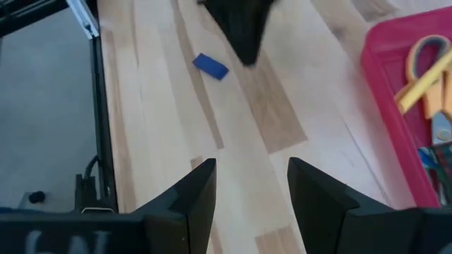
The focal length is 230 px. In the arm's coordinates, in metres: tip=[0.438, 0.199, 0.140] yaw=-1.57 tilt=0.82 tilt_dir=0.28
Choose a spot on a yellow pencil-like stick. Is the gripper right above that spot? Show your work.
Yellow pencil-like stick: at (413, 94)
Going straight down, the gripper lands at: (275, 201)
Gap right in the image ~ 0.148 m
Gap up in the image ~ 0.099 m
Image right, in the arm's axes = (cos(yaw), sin(yaw)) = (cos(-1.57), sin(-1.57)) = (0.001, -1.000)
Image up, in the arm's axes = (-sin(yaw), cos(yaw)) = (1.000, 0.001)
Move = gap right * image right + gap up * image up = 0.148 * (0.001, -1.000) + 0.099 * (1.000, 0.001) = (0.099, -0.148) m
Target = tip + move = (0.438, 0.199) + (0.099, -0.148) = (0.537, 0.051) m
Distance to move = sqrt(0.099**2 + (-0.148)**2) = 0.178 m
Lined up (within 0.02 m)? 0.178 >= 0.02, so no
